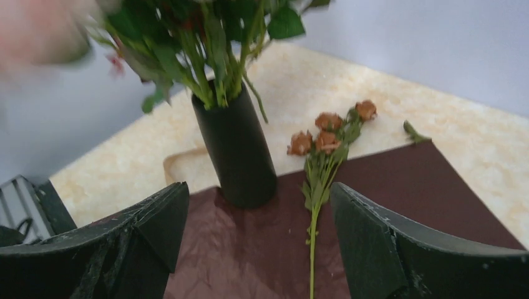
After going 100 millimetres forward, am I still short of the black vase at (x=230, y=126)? yes
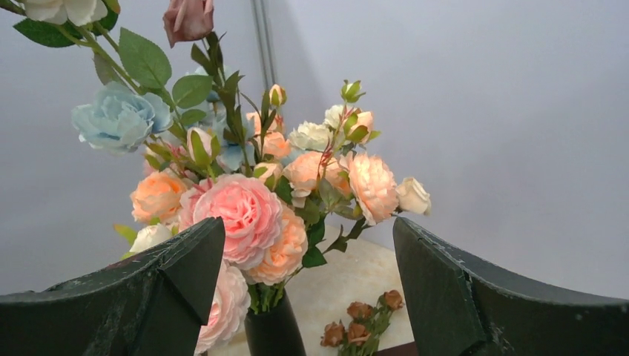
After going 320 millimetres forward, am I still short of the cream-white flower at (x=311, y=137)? no
